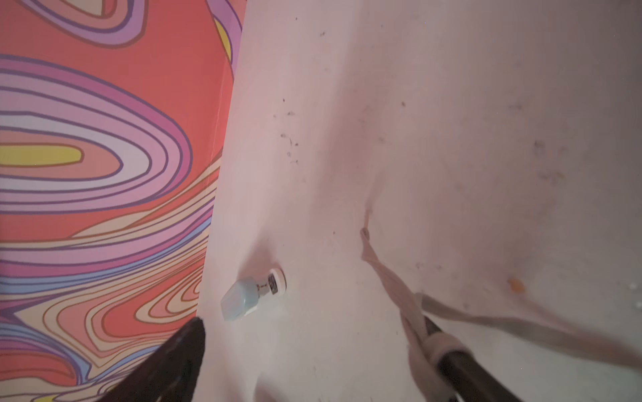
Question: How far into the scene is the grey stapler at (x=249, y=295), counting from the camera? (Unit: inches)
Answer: ~9.1in

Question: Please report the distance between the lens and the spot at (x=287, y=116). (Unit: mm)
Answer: ~257mm

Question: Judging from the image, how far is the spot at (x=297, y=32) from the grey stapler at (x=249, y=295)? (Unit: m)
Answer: ~0.266m

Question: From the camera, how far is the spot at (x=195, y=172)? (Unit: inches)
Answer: ~16.0in

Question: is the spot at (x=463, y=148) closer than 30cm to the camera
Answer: yes

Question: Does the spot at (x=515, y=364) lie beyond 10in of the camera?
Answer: no

